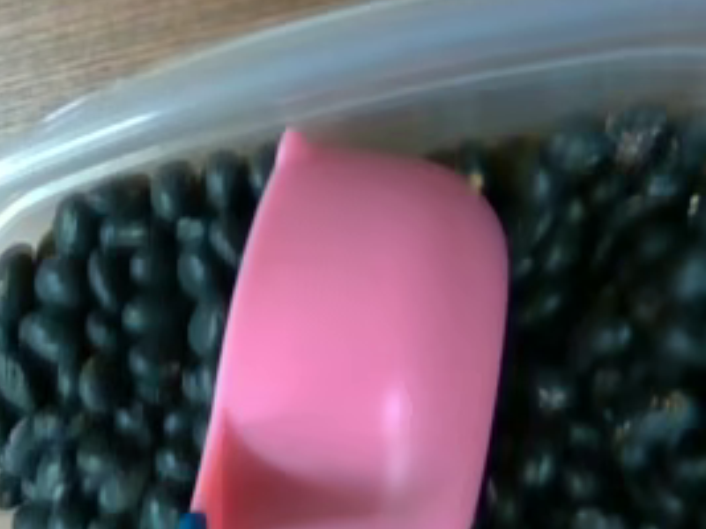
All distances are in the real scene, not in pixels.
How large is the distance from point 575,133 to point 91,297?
81 millimetres

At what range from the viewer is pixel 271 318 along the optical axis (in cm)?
12.1

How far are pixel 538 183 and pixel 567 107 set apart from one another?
14mm

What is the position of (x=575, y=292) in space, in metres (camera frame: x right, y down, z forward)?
(0.035, 0.005, 0.146)

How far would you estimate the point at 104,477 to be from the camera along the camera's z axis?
13.8cm

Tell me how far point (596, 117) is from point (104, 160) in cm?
7.4

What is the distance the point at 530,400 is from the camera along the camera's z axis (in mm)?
147

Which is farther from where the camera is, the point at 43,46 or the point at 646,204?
the point at 43,46

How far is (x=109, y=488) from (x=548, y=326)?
3.03 inches

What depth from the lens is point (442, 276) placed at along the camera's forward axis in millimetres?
128

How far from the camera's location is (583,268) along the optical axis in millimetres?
146

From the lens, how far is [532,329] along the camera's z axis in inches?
5.76

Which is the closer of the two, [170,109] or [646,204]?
[170,109]

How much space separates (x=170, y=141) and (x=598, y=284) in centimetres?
7.2

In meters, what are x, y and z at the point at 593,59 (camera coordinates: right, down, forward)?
(0.029, -0.025, 0.116)

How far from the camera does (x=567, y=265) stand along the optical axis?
0.144 m

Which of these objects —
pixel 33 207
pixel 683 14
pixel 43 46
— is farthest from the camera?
pixel 43 46

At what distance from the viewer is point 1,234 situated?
13.7 centimetres

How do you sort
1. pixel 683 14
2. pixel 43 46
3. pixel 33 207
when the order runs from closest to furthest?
pixel 683 14 → pixel 33 207 → pixel 43 46

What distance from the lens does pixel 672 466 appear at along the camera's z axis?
14.3 cm

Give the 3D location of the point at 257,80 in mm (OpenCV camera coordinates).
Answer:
(-13, -25, 116)
